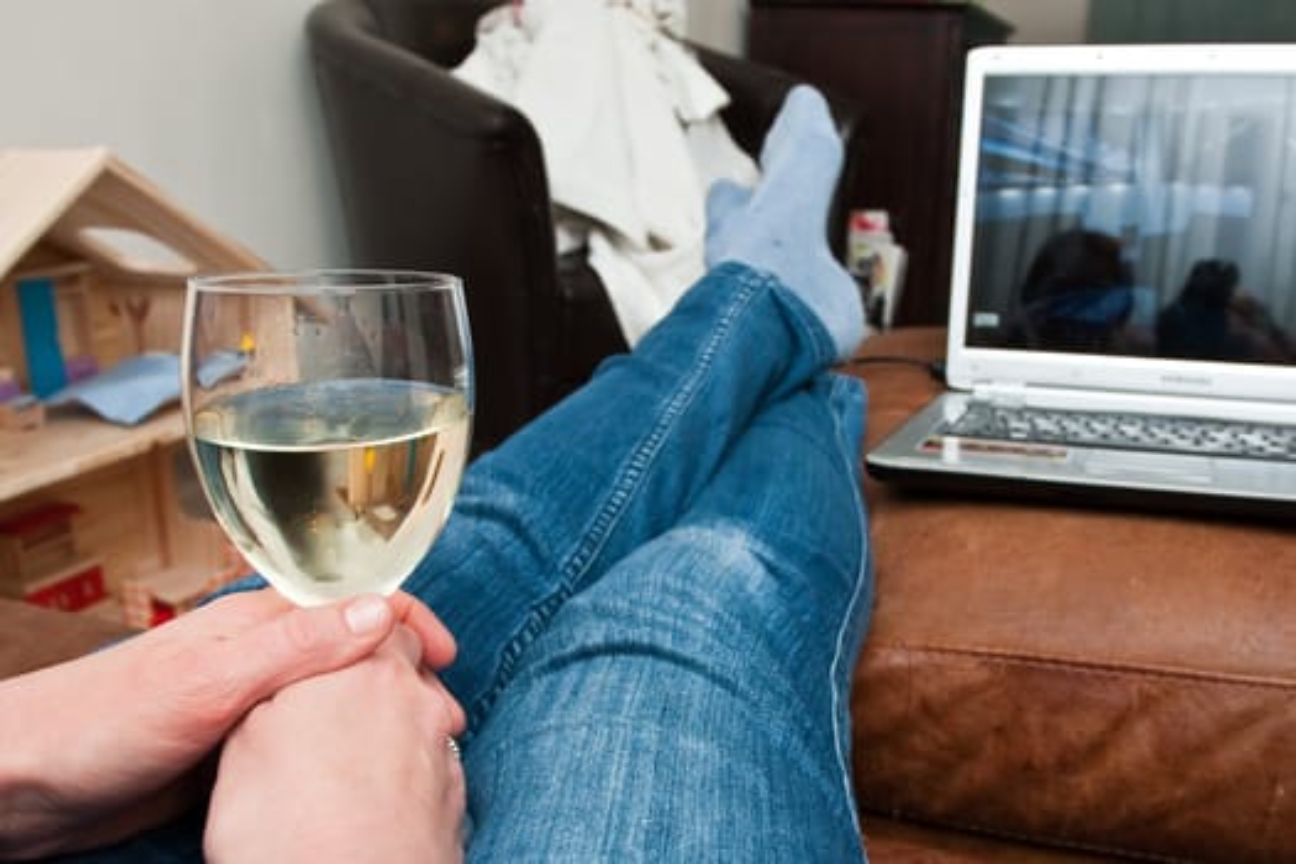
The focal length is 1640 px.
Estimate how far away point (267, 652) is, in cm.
40.6
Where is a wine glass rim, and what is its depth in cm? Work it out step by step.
Position in the image: (324, 280)
Endpoints: (188, 282), (460, 280)
Size in pixels = sqrt((460 - 188)**2 + (282 - 280)**2) = 272 px
Physical size ~ 7.0 cm
Distance from the camera = focal length * physical size / size in pixels = 1640 * 7.0 / 272 = 42.2 cm
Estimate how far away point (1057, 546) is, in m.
0.620
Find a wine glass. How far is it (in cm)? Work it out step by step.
Position in the image: (329, 420)
Endpoints: (312, 272), (346, 596)
Size in pixels = sqrt((346 - 312)**2 + (596 - 272)**2) = 326 px
Physical size ~ 8.1 cm
Distance from the camera = focal length * physical size / size in pixels = 1640 * 8.1 / 326 = 40.7 cm
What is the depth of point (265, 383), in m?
0.406
